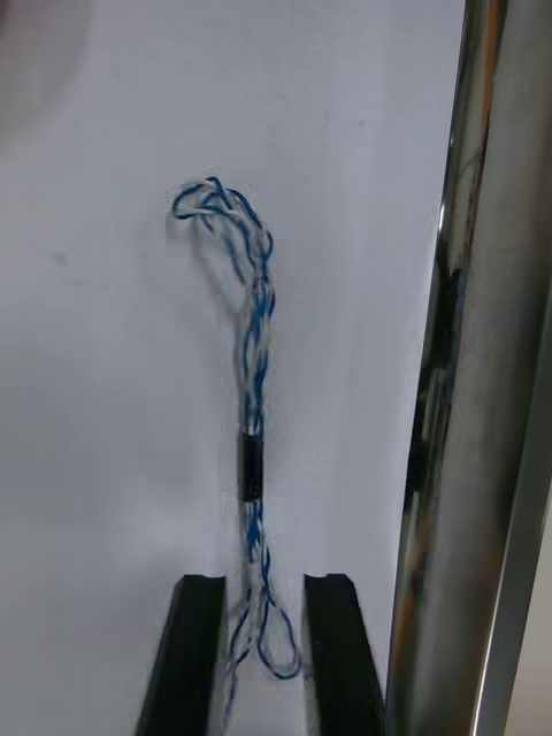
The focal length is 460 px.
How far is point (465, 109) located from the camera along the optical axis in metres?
0.119

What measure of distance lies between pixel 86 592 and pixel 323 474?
0.241 ft

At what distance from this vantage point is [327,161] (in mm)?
116

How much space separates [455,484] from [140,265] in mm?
103

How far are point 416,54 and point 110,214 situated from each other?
0.089 m

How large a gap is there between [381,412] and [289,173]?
71mm

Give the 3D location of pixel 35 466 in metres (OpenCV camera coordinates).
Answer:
(-0.059, 0.025, 0.114)

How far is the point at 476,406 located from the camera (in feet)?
0.398

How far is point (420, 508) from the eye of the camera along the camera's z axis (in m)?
0.137

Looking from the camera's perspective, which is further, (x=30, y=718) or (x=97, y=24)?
(x=30, y=718)

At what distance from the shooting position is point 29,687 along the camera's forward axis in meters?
0.125

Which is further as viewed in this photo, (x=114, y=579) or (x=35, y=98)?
(x=114, y=579)

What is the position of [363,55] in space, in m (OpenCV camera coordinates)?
(0.025, -0.079, 0.113)

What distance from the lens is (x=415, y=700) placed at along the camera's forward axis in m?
0.140

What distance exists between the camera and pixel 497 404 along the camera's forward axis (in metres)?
0.116

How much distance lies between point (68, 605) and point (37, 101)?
126 mm

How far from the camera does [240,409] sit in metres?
0.124

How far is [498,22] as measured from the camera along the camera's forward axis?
0.113m

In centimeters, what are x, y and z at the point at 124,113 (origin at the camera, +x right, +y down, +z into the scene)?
(-3.3, -5.9, 10.4)

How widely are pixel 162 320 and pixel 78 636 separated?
0.300 feet
